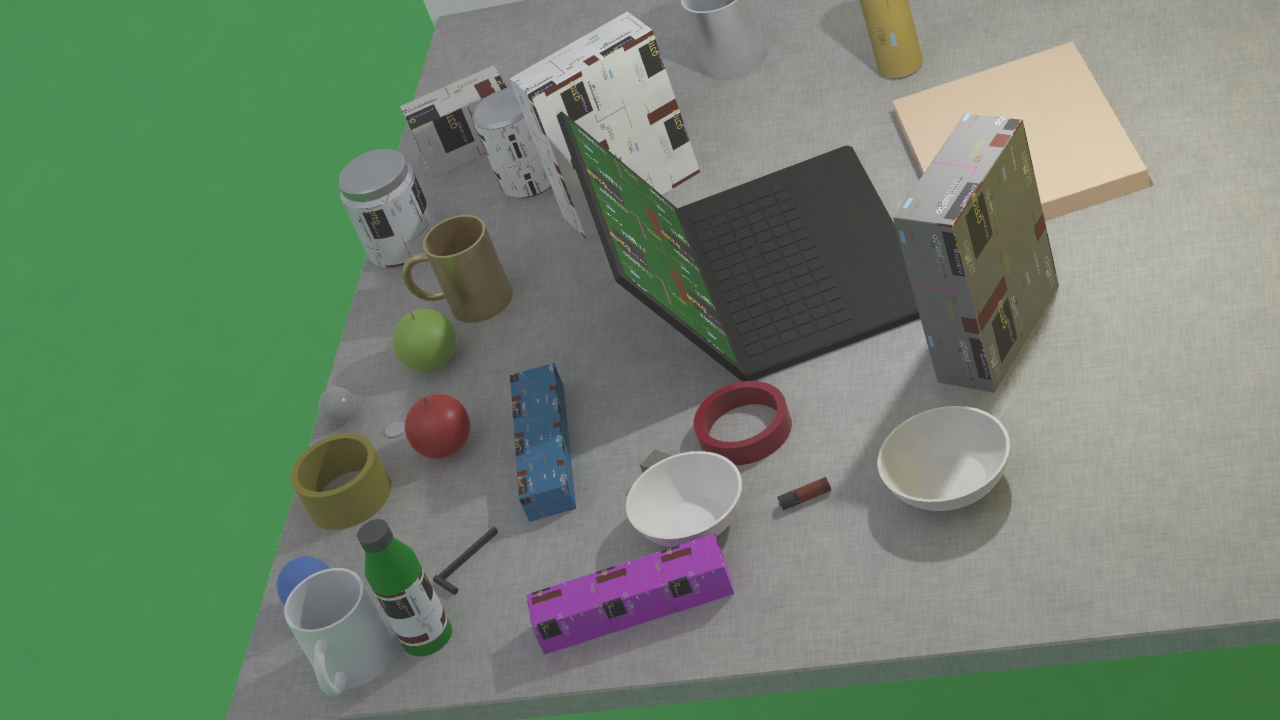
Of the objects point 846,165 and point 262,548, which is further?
point 262,548

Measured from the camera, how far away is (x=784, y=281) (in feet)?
7.726

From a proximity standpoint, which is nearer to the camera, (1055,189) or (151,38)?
(1055,189)

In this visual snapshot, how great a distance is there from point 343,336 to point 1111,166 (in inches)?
33.88

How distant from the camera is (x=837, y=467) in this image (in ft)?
7.040

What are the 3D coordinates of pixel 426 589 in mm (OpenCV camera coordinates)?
(-197, 212, 2083)

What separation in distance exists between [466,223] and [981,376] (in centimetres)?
62.8

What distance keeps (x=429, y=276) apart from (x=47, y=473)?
1414 millimetres

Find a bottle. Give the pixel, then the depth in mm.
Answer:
(403, 590), 2061 mm

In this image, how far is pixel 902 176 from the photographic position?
245.0cm

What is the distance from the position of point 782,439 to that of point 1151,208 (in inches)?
18.08

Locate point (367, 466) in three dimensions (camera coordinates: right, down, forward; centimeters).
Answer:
(-27.4, 10.7, 226.9)

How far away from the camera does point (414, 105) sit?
106.25 inches

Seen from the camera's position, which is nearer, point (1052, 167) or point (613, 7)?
point (1052, 167)

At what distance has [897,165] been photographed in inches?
97.14

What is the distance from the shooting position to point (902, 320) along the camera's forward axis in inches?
89.15

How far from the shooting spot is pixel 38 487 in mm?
3712

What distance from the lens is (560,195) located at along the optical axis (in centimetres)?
252.6
